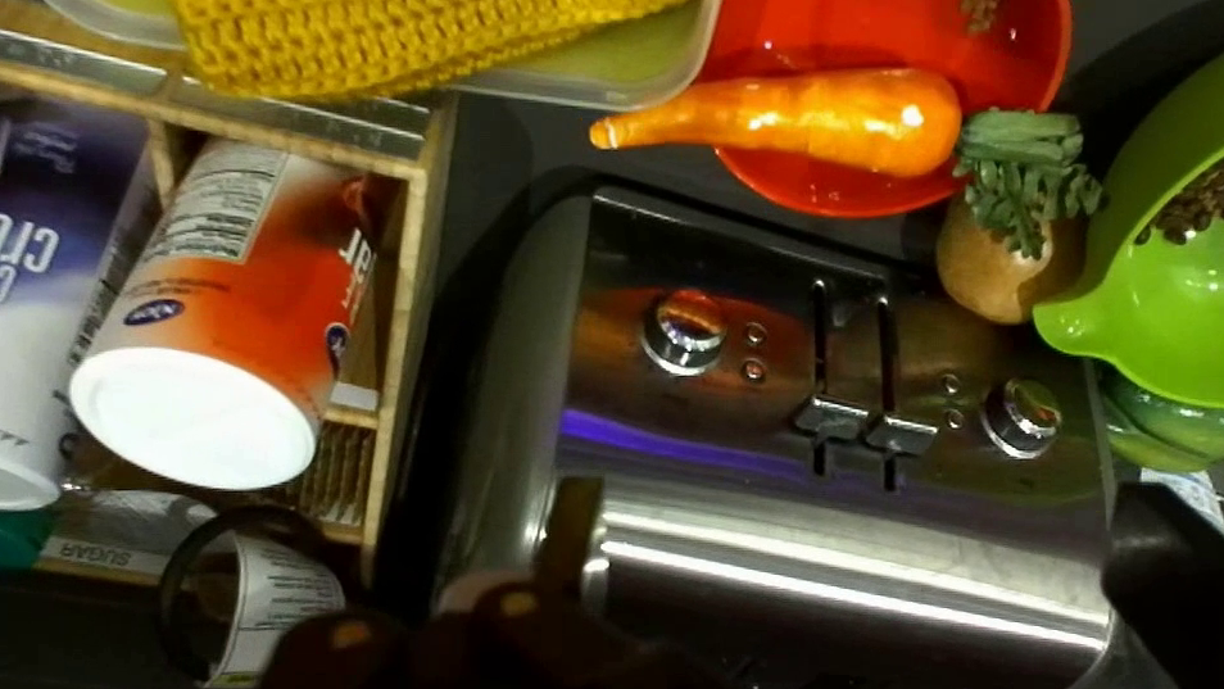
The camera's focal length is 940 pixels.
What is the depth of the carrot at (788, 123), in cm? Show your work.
Actual span ≈ 14.1 cm
Opposite edges: (595, 123), (961, 123)
Span in pixels = 961 - 595 = 366 px
Depth = focal length · actual span / span in pixels = 940 · 14.1 / 366 = 36.2 cm
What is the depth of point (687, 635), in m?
0.395
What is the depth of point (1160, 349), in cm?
43.5
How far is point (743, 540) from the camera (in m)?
0.381
